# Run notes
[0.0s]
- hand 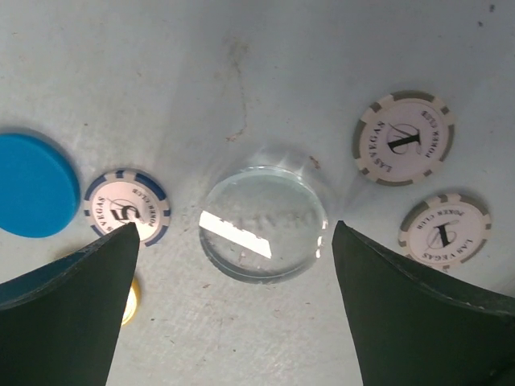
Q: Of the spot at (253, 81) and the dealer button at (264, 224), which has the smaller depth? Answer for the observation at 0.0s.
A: spot at (253, 81)
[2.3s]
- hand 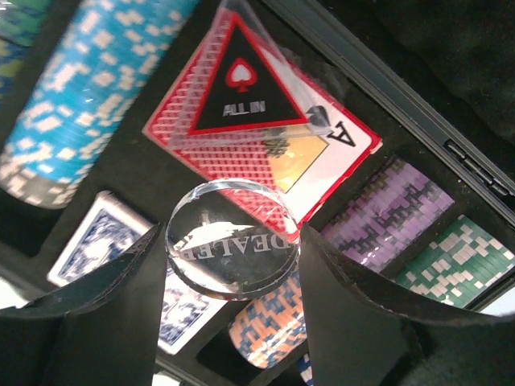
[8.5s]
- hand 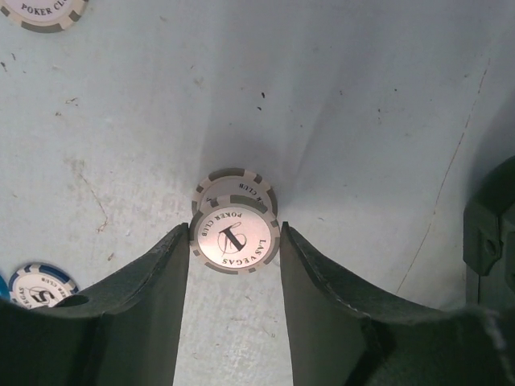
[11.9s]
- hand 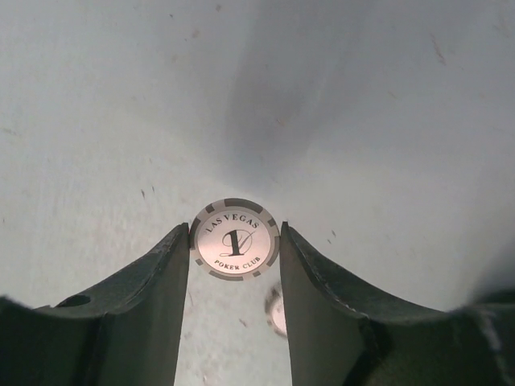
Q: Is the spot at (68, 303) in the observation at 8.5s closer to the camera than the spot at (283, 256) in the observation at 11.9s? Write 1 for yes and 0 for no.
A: 1
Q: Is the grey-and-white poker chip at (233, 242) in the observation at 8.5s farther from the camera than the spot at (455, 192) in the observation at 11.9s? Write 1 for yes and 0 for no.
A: 0
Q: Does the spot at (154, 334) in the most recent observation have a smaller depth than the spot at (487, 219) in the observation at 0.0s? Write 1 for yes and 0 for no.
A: 1
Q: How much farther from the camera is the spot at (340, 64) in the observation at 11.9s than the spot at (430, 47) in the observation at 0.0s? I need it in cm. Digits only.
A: 3.5
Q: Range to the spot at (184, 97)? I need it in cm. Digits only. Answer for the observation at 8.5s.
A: 14.1
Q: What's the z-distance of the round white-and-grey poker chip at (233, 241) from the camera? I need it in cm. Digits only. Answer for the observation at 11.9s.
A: 15.2
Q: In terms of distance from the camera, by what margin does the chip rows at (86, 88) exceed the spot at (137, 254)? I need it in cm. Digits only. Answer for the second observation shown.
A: 4.0
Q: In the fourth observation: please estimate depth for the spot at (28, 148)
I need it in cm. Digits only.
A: 17.4
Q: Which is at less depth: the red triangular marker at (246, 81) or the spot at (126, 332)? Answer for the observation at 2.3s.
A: spot at (126, 332)
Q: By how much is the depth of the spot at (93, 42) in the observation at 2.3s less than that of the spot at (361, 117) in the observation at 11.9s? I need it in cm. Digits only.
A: 3.7
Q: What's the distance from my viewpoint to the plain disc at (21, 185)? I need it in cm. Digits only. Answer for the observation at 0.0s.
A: 14.8
